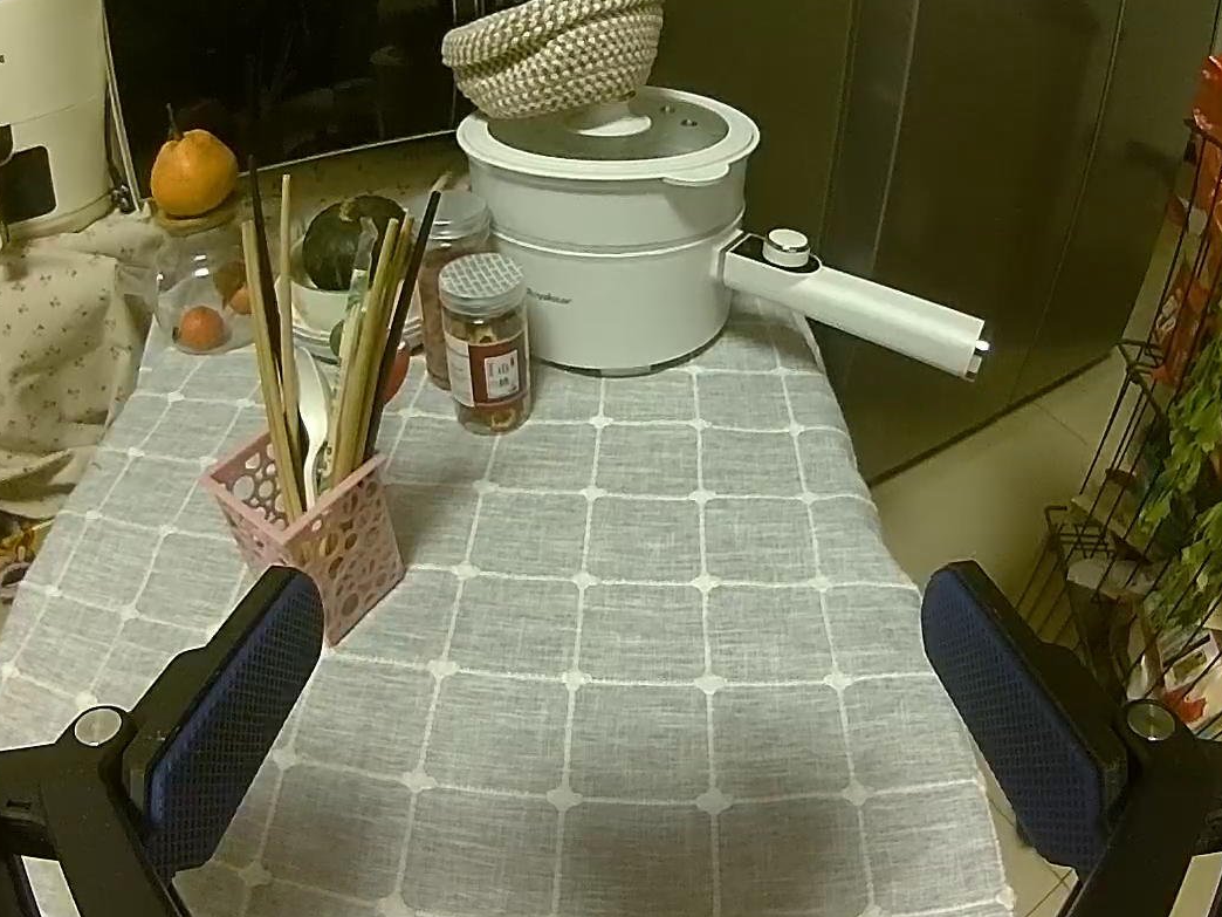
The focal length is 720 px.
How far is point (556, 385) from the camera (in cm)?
55.7
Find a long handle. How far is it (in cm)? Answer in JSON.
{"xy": [910, 326], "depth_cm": 46.3}
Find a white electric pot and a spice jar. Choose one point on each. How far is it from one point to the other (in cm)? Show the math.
White electric pot: pixel (617, 210), depth ~ 47.1 cm
Spice jar: pixel (480, 288), depth ~ 45.3 cm
Offset in the image plane ~ 10.2 cm
Depth offset = 47.1 - 45.3 = 1.8 cm
Straight-line distance = sqrt(offset in the image plane**2 + depth offset**2) = sqrt(10.2**2 + 1.8**2) = 10.4 cm
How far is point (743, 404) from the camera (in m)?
0.540
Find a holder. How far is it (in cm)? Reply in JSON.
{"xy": [343, 542], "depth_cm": 34.6}
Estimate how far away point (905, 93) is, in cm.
53.7
